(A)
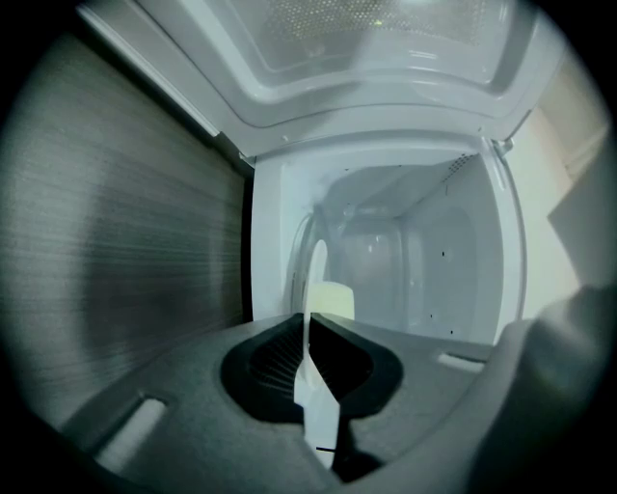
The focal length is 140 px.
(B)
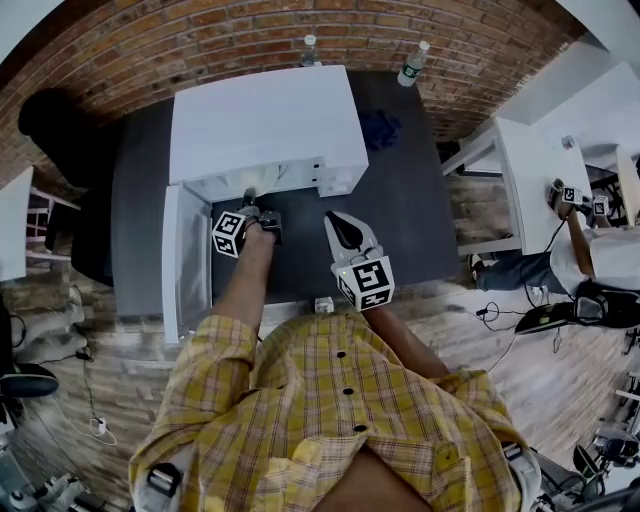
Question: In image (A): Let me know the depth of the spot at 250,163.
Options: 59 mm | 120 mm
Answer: 120 mm

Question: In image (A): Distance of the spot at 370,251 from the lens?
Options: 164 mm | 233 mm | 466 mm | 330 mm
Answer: 330 mm

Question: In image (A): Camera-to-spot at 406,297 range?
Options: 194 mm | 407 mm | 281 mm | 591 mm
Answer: 281 mm

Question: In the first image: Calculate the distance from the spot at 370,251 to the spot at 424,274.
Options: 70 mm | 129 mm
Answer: 129 mm

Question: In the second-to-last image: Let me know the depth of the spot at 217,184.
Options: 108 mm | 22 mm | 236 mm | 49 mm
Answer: 108 mm

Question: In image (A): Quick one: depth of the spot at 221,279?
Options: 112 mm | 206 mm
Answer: 112 mm

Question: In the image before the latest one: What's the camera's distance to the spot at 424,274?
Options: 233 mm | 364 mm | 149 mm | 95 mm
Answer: 233 mm

